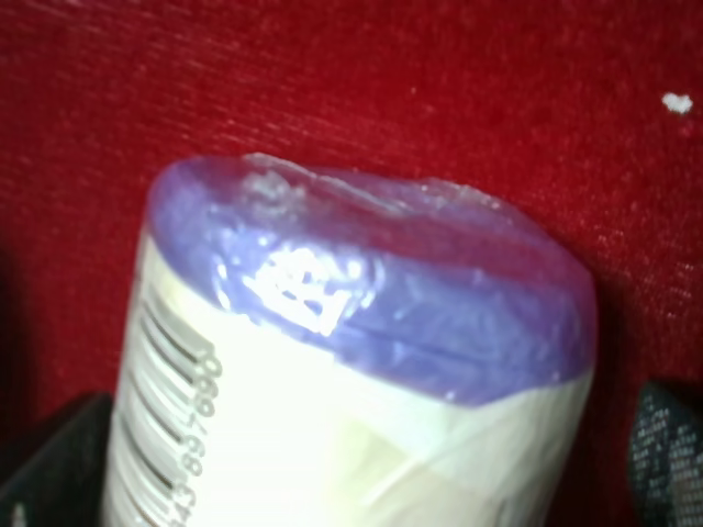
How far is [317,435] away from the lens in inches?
2.77

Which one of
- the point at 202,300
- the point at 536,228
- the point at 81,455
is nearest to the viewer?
the point at 202,300

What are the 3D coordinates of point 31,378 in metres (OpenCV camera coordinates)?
(-0.071, 0.025, 0.149)

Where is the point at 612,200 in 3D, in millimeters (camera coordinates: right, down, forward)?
(46, -11, 120)

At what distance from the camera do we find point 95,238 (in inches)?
5.45

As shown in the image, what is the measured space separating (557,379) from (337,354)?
0.084 feet

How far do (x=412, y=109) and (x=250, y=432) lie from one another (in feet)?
0.231

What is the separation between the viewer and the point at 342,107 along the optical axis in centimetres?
12.3

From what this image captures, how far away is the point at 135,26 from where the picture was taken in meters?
0.126

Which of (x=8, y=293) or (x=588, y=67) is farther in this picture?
(x=8, y=293)

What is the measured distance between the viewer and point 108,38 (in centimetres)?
12.8

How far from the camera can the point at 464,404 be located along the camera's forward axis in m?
0.070

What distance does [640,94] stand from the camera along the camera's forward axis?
11.5 cm

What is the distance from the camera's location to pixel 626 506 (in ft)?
0.436

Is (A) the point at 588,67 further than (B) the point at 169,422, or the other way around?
(A) the point at 588,67

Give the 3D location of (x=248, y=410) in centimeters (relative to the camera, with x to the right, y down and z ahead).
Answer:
(-1.1, 1.6, 7.2)

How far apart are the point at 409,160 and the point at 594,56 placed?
0.036 metres

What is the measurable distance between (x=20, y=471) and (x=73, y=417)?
1.5 centimetres

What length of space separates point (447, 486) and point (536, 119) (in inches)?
2.78

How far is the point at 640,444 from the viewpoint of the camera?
0.114m

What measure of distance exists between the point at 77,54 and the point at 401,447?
0.102 m

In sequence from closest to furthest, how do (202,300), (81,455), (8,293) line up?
(202,300) < (81,455) < (8,293)
